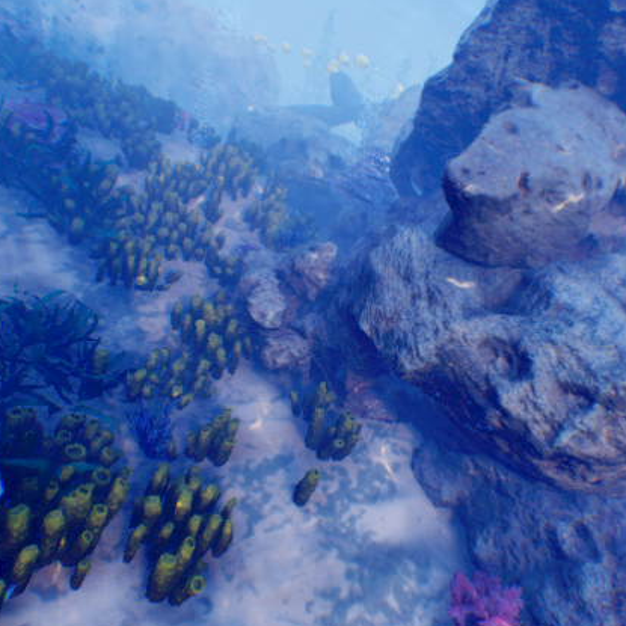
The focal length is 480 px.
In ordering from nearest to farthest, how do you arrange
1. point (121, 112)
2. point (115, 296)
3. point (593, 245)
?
1. point (593, 245)
2. point (115, 296)
3. point (121, 112)

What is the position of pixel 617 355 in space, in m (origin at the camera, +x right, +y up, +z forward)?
(3.18, -0.44, 4.77)

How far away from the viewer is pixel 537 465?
5.15 meters

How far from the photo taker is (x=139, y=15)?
20033 mm

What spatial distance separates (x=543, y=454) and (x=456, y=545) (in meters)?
1.92

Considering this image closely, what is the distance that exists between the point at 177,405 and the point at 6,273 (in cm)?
294

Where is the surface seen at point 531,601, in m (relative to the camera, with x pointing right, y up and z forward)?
(2.40, -3.14, 5.03)

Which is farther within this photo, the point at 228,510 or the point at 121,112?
the point at 121,112

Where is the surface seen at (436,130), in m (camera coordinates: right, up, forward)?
(2.17, 3.16, 8.27)

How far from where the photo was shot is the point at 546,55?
6750 millimetres

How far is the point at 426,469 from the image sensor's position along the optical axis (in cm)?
664

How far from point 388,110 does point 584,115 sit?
11190 millimetres

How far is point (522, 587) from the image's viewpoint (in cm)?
519

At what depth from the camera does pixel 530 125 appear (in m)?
5.59

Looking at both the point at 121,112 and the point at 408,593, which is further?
the point at 121,112

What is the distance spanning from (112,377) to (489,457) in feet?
15.6

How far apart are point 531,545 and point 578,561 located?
0.53 m

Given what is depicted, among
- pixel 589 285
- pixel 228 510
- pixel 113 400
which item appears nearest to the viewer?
pixel 228 510

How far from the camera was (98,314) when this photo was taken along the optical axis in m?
7.07

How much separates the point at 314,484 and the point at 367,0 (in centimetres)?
6310

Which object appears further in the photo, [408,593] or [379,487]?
[379,487]

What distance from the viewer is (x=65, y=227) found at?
7.80m

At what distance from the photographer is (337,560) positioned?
5.29 meters
